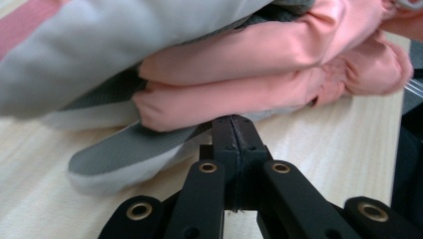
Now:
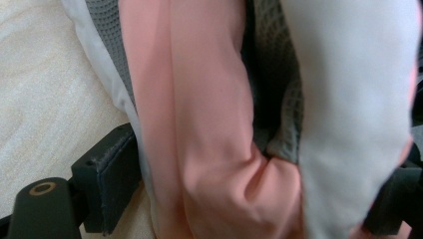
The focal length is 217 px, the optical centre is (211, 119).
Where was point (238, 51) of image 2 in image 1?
out of view
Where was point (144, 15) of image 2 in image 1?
out of view
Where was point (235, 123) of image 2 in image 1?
out of view
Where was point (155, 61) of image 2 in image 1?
out of view
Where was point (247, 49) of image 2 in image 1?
out of view
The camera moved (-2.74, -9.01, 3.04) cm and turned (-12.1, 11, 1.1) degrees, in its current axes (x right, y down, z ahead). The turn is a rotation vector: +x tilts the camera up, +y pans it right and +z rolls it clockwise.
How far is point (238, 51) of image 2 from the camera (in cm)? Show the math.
Match in image 1: out of view, so can't triangulate
Depth by eye ≈ 5.8 cm
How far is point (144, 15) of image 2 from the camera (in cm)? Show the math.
Match in image 1: out of view, so can't triangulate
Depth by eye ≈ 6.4 cm
